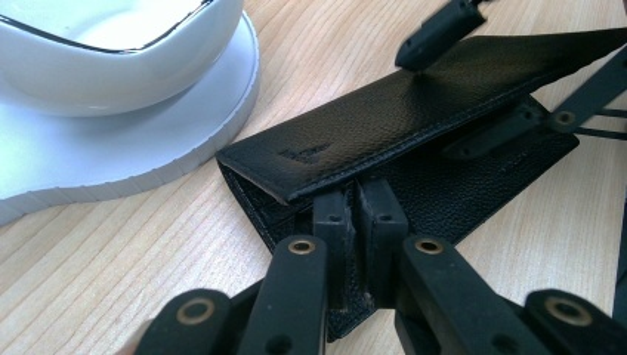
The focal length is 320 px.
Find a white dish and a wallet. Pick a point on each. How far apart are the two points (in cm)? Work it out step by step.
White dish: at (77, 159), depth ≈ 14.4 cm
Wallet: at (379, 133), depth ≈ 10.2 cm
Gap across the image ≈ 12.8 cm
Depth gap = 14.4 - 10.2 = 4.2 cm
Total distance = √(gap across the image² + depth gap²) = √(12.8² + 4.2²) = 13.5 cm
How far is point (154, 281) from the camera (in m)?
0.14
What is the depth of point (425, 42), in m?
0.14
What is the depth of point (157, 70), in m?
0.12
